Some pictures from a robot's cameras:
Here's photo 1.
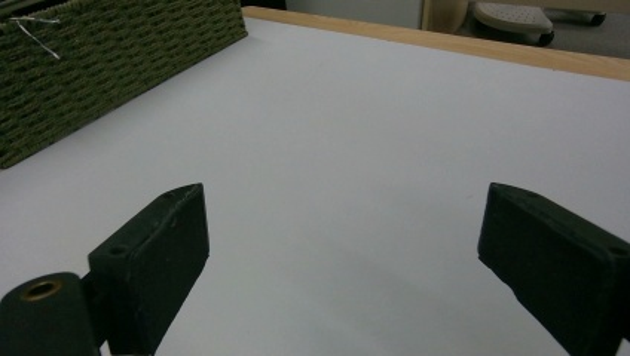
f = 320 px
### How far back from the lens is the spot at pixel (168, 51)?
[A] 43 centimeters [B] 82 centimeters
[A]

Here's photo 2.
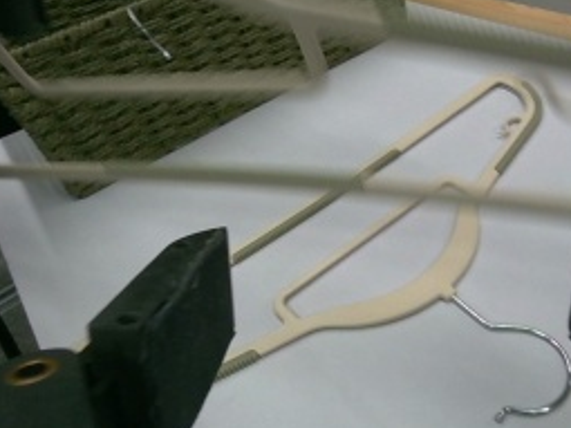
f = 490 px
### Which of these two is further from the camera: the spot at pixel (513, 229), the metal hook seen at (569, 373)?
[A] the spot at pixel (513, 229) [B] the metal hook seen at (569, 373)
[A]

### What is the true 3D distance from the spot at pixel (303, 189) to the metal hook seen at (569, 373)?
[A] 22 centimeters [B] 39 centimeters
[A]

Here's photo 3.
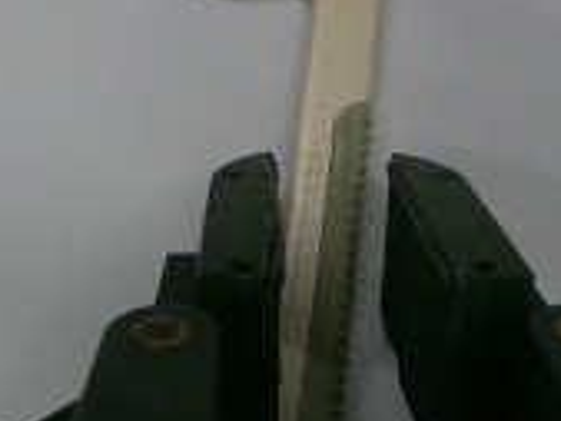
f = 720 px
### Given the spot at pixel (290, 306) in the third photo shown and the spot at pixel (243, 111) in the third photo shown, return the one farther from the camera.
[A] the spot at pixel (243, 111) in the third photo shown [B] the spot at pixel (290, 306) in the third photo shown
[A]

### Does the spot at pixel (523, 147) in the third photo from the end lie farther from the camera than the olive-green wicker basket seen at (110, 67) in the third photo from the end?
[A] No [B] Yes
[A]

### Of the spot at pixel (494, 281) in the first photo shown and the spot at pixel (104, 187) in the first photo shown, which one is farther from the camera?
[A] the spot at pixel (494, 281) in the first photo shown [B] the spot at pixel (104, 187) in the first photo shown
[B]

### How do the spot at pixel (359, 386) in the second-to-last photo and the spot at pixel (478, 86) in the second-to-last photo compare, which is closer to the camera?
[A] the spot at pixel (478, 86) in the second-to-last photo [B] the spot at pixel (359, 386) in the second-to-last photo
[B]

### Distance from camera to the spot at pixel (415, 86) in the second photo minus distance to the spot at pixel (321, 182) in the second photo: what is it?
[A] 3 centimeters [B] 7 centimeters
[B]

